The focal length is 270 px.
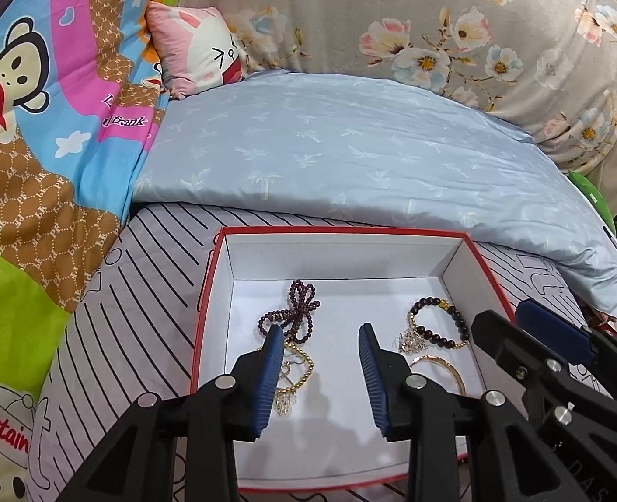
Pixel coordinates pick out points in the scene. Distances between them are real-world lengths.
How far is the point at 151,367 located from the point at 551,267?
54.9cm

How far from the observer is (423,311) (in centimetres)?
23.6

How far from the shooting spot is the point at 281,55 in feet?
2.637

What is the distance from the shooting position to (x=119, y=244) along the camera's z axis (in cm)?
26.9

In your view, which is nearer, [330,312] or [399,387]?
[399,387]

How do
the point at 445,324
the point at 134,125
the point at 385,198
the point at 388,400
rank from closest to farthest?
1. the point at 388,400
2. the point at 445,324
3. the point at 385,198
4. the point at 134,125

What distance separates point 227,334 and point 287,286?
71 millimetres

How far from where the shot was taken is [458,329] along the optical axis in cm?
22.1

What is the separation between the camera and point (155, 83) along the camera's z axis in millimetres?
466

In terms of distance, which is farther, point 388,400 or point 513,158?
point 513,158

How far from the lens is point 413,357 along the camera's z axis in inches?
7.93

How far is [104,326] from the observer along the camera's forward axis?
0.630 feet

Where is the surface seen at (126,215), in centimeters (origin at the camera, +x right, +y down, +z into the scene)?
(-24.8, -4.9, 30.2)

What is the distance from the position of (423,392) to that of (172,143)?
471 mm

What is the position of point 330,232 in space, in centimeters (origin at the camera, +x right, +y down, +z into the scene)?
(1.8, -1.5, 21.9)

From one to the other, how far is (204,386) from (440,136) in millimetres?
666

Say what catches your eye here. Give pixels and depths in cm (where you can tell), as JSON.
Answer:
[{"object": "cartoon monkey blanket", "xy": [27, 121]}, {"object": "light blue pillow", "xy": [355, 151], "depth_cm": 40.0}, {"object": "gold bangle", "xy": [444, 368]}, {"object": "pendant", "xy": [291, 377], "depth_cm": 18.6}, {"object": "red-rimmed white box", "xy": [345, 235], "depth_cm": 22.1}, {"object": "floral cloth", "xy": [451, 42]}]

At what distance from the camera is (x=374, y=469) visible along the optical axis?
136mm
